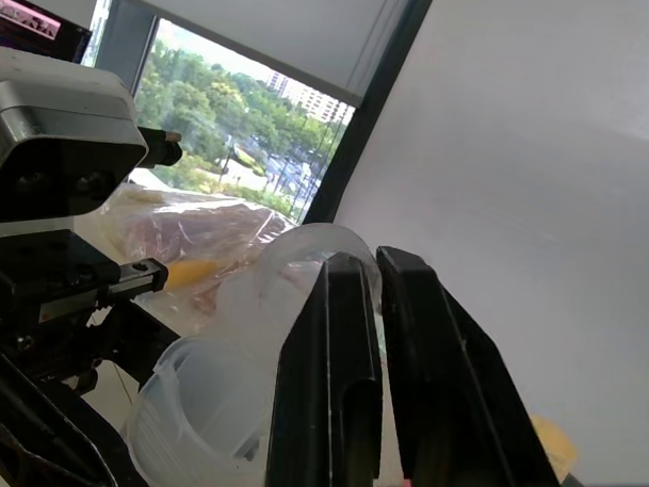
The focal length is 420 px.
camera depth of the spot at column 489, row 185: 25 inches
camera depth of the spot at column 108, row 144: 5 inches
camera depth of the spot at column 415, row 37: 28 inches
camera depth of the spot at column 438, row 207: 27 inches
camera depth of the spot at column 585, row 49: 22 inches
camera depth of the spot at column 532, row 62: 24 inches
